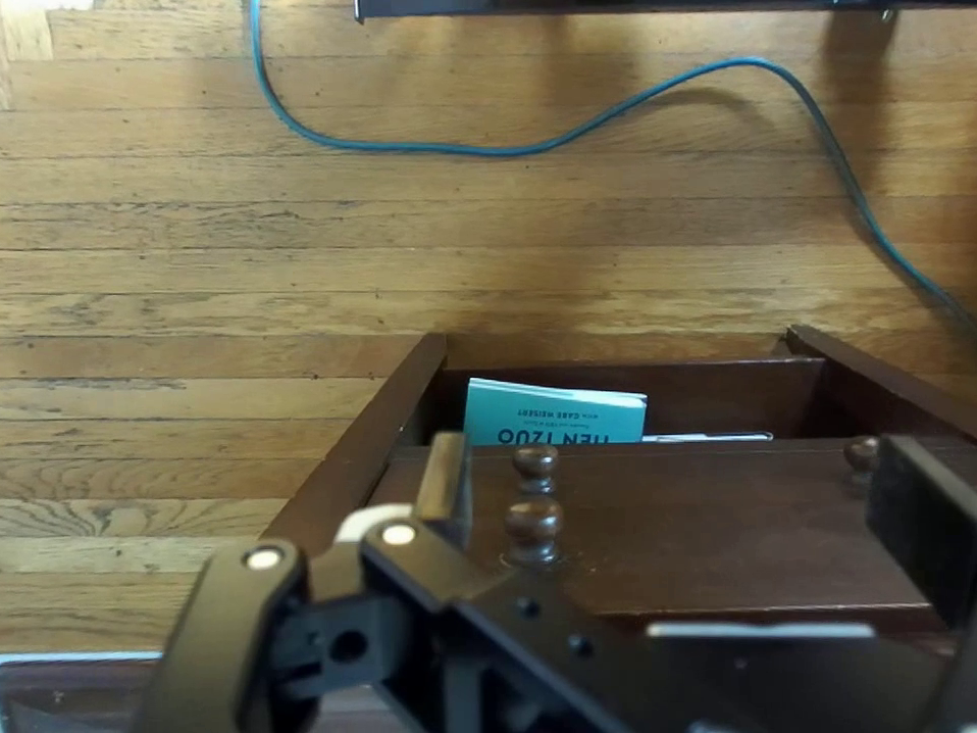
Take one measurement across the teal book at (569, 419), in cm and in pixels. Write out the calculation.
Physical span: about 16.1 cm
Edge pixels: (466, 410), (642, 427)
Apparent span = sqrt((642 - 466)^2 + (427 - 410)^2) = 177 px
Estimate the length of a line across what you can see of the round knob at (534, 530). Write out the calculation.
Physical span: about 2.3 cm
Edge pixels: (505, 530), (558, 530)
Apparent span = 558 - 505 = 53 px
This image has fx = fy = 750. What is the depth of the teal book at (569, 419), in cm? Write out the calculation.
Depth = focal length * physical span / apparent span = 750 * 16.1 / 177 = 68.2 cm
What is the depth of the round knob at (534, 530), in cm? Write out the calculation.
Depth = focal length * physical span / apparent span = 750 * 2.3 / 53 = 32.5 cm
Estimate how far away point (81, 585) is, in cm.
99.7
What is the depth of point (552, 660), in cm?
8.2
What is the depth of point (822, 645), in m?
0.094
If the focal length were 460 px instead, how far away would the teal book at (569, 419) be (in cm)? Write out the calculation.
Depth = focal length * physical span / apparent span = 460 * 16.1 / 177 = 41.8 cm
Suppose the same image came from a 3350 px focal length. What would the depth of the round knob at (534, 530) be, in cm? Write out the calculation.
Depth = focal length * physical span / apparent span = 3350 * 2.3 / 53 = 145.4 cm
